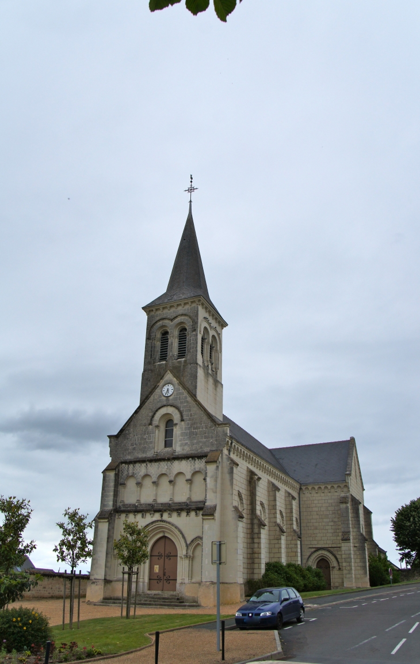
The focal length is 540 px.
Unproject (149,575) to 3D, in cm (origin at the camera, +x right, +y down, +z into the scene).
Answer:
(-335, 1355, 3012)

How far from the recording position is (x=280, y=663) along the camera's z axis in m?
11.9

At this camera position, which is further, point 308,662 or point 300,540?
point 300,540

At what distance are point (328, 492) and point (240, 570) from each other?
18862mm

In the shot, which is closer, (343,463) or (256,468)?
(256,468)

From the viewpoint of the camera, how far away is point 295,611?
19.4 m

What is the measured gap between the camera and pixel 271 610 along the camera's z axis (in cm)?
1781

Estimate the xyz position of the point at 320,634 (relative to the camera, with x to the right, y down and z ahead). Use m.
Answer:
(3.33, 9.07, 16.23)

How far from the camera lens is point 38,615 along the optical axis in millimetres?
13914

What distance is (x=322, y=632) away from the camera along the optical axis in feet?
54.8

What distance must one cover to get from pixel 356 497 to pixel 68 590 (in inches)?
1082

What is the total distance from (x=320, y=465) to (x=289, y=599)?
3108 cm

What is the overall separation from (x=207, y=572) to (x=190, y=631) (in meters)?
10.3

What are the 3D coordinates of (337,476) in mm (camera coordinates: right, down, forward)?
(11071, 12521, 46938)

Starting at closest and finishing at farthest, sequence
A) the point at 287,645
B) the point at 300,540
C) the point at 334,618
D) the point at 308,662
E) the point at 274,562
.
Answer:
the point at 308,662
the point at 287,645
the point at 334,618
the point at 274,562
the point at 300,540

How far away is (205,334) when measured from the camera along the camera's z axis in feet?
121

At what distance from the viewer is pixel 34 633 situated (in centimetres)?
1348

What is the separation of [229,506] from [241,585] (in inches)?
163

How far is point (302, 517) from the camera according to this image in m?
46.2

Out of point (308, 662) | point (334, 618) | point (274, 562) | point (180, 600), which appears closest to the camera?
point (308, 662)

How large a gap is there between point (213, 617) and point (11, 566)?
9635 millimetres

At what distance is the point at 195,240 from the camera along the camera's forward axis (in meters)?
41.9

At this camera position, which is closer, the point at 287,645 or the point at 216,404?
the point at 287,645
